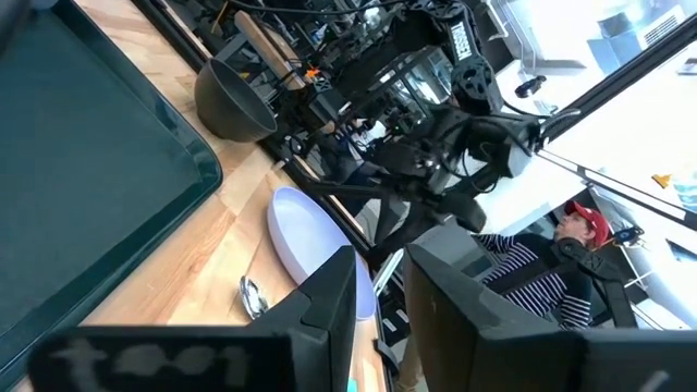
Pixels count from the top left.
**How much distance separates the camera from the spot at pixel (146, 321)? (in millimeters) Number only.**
264

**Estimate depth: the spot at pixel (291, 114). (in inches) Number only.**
29.0

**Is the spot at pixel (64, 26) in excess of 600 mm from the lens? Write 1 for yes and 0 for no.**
0

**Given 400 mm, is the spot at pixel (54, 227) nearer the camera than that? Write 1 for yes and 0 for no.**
1

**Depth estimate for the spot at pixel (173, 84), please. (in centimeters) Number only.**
56.7

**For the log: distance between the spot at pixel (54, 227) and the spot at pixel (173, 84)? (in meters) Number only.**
0.388

